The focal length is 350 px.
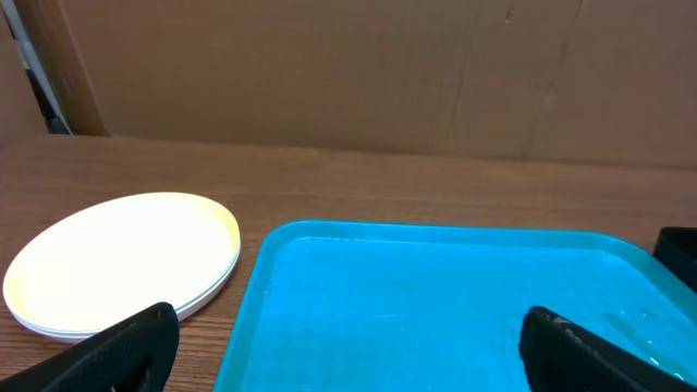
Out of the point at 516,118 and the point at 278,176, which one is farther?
the point at 516,118

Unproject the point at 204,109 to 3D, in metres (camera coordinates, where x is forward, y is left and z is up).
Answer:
(0.604, 0.252, 0.150)

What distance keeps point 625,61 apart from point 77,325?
74.5cm

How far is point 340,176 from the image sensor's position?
20.61 inches

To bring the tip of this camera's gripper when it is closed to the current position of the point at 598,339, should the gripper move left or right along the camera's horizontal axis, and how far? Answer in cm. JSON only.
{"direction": "right", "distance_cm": 5.3}

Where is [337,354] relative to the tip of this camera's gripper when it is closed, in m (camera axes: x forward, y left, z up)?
(0.172, 0.010, -0.086)

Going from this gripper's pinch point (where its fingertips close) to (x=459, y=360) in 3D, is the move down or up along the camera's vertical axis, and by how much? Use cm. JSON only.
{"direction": "down", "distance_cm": 9.2}

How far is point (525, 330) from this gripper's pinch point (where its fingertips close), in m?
0.048

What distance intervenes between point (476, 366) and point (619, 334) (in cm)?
13.7

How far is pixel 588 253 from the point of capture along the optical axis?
39.3cm

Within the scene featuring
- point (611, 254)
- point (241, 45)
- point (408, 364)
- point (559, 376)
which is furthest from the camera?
point (241, 45)

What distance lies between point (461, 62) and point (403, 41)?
94 millimetres

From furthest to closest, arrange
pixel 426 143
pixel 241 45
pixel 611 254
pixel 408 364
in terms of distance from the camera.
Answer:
1. pixel 426 143
2. pixel 241 45
3. pixel 611 254
4. pixel 408 364

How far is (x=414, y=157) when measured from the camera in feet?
1.975

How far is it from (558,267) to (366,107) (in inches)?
14.23

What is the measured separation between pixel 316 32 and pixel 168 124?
317 millimetres

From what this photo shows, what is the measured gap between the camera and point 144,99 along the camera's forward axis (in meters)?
0.608

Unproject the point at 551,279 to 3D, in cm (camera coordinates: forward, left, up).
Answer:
(35.4, -20.2, -8.3)

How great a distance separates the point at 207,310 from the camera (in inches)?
11.79

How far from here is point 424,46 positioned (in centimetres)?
52.4

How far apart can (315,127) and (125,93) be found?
0.333m

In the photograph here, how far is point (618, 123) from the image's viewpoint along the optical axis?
0.585 m

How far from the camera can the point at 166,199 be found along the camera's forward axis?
0.393 metres

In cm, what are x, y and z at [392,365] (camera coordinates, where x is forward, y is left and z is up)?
(26.2, -3.1, -12.5)

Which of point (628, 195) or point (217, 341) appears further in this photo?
point (628, 195)

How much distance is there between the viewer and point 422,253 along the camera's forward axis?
0.380 metres

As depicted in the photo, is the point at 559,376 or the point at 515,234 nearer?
the point at 559,376
